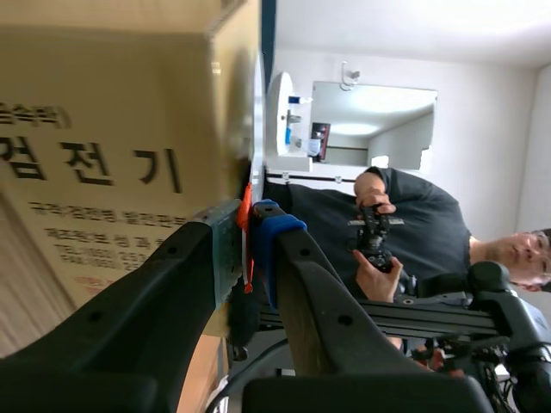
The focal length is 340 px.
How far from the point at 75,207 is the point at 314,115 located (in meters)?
2.669

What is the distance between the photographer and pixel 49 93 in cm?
10.9

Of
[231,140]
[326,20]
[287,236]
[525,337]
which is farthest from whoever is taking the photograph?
[326,20]

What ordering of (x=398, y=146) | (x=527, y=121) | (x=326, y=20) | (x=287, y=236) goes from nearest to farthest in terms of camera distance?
1. (x=287, y=236)
2. (x=326, y=20)
3. (x=527, y=121)
4. (x=398, y=146)

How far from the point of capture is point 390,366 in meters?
0.056

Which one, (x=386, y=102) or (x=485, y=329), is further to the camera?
(x=386, y=102)

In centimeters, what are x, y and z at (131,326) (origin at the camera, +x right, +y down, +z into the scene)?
(-2.8, 2.3, 6.3)

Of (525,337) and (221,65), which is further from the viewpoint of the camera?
(525,337)

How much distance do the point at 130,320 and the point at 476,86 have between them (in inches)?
109.70

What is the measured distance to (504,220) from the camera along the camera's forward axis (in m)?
2.356

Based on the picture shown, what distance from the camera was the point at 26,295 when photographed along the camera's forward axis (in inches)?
6.54

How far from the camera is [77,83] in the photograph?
106 mm

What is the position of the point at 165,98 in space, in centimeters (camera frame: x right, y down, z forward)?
(-3.7, -3.4, 10.7)

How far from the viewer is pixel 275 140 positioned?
7.239ft

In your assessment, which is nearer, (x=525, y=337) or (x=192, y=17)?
(x=192, y=17)

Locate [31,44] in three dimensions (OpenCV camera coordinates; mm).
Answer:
(-75, -48, 100)

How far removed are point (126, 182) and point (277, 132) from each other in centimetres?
210.9

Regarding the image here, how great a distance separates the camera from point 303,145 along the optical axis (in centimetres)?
246.4

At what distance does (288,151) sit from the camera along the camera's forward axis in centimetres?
247.0

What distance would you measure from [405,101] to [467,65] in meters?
0.461

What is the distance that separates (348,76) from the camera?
2.413 meters

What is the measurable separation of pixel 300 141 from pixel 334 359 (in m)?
2.460

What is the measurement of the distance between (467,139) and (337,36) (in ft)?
3.801
